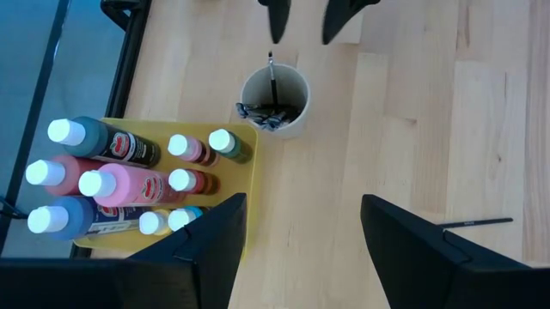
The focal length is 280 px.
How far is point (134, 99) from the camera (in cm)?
48.5
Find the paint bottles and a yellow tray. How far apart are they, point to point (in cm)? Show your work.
Paint bottles: pixel (129, 185), depth ~ 31.0 cm
Yellow tray: pixel (232, 182), depth ~ 43.2 cm
Difference across the image ~ 9.6 cm
Depth difference = 43.2 - 31.0 = 12.2 cm
Straight-line distance = sqrt(difference across the image**2 + depth difference**2) = sqrt(9.6**2 + 12.2**2) = 15.5 cm
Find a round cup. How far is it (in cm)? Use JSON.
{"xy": [275, 101], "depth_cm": 37.4}
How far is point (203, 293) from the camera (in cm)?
6.3
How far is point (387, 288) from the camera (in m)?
0.09
